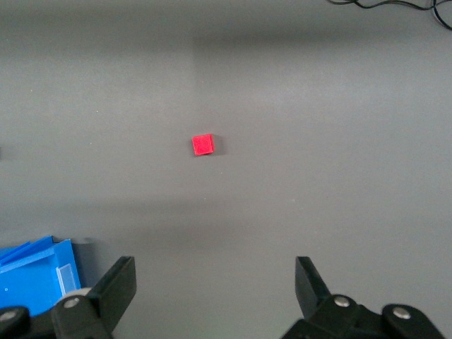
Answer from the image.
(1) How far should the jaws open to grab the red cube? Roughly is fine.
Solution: 4 centimetres or so.
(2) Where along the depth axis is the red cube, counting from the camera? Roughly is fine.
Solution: I'd say 56 centimetres.
